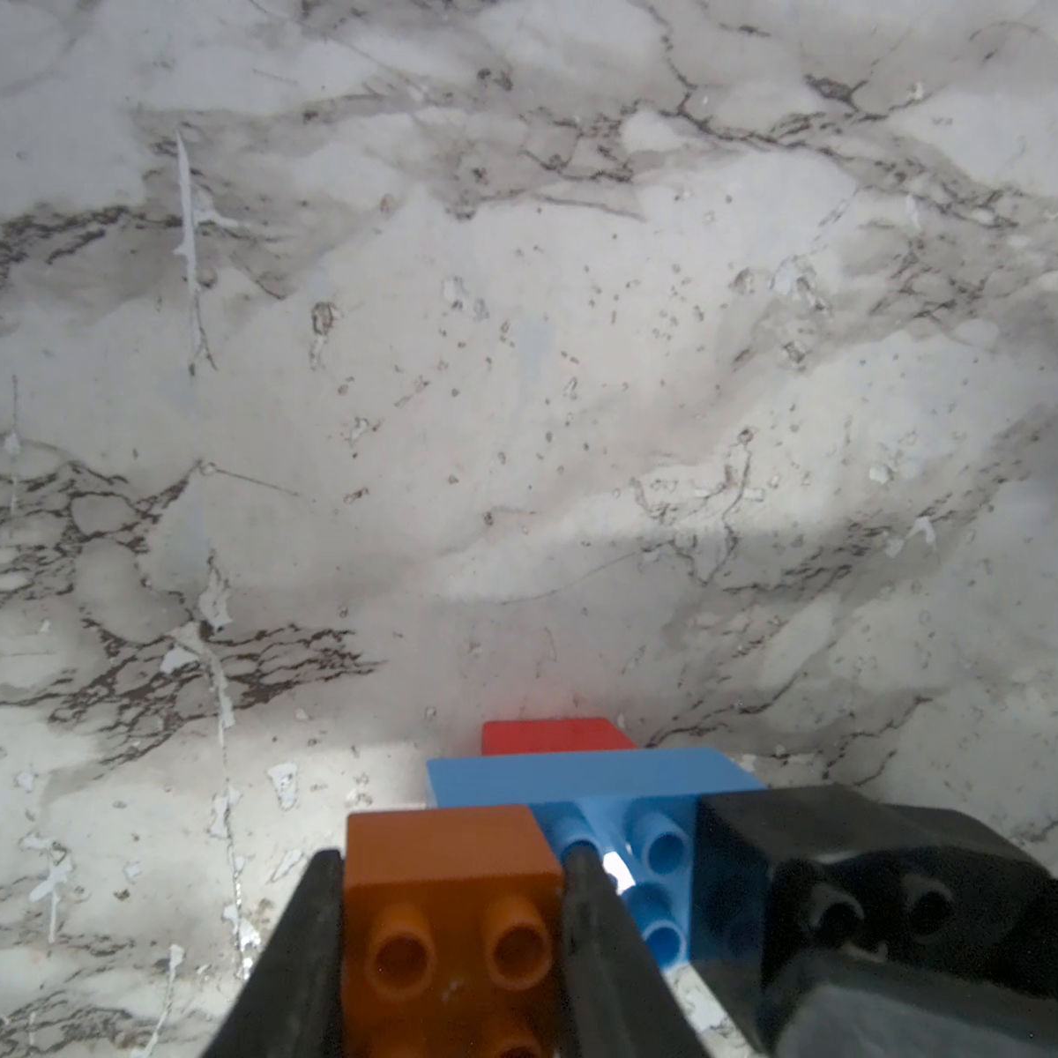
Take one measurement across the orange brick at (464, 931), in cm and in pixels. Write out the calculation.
True size ≈ 2.7 cm
Edges: (345, 931), (556, 931)
Size in the image = 556 − 345 = 211 px
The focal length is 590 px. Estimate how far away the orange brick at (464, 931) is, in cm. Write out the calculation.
Depth = focal length × true size ÷ size in the image = 590 × 2.7 ÷ 211 = 7.5 cm
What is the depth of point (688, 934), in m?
0.105
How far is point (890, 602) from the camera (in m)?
0.162
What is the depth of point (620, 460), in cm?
14.8
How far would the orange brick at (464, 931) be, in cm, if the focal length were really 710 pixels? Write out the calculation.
Depth = focal length × true size ÷ size in the image = 710 × 2.7 ÷ 211 = 9.1 cm
